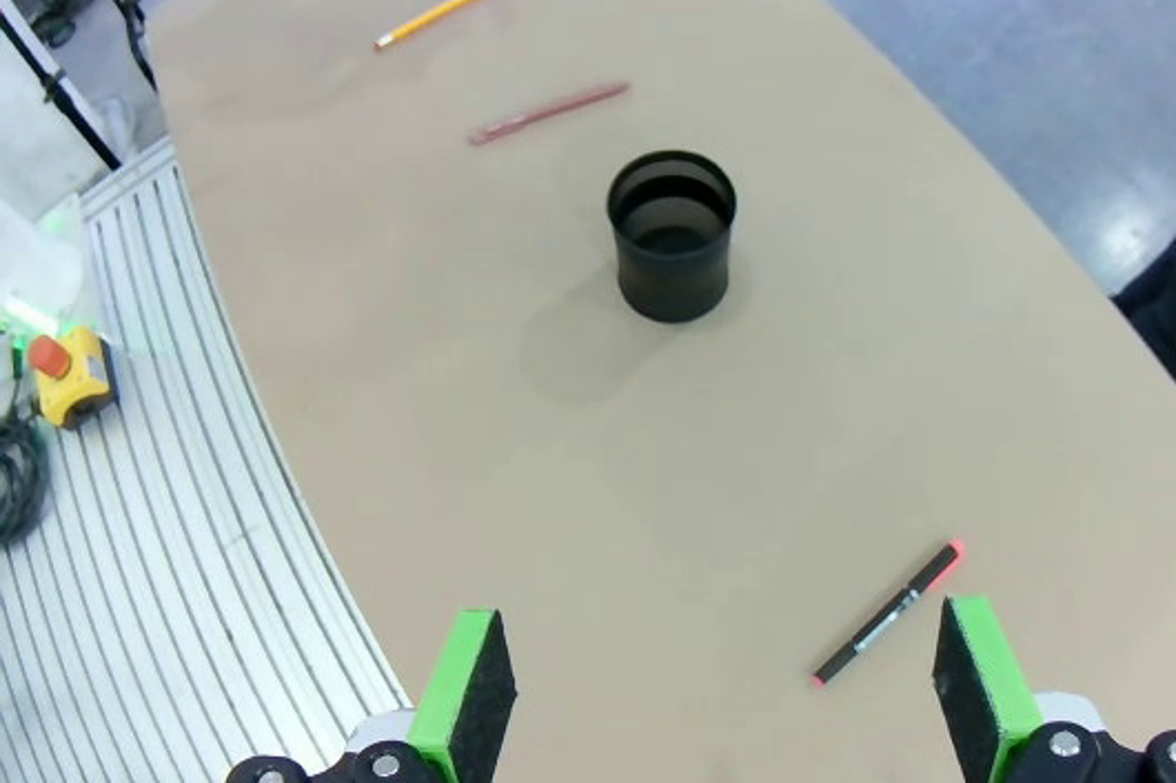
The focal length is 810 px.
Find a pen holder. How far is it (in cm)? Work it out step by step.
Pixel: (668, 202)
Endpoints: (672, 151), (672, 322)
Size in pixels = 322 − 151 = 171 px
Physical size ≈ 12.1 cm
Depth = focal length × physical size / size in pixels = 810 × 12.1 / 171 = 57.3 cm
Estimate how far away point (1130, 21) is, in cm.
202.9
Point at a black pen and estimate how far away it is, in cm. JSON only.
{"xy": [948, 557], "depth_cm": 52.0}
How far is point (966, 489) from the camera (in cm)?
54.6
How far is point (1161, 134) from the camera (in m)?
1.868
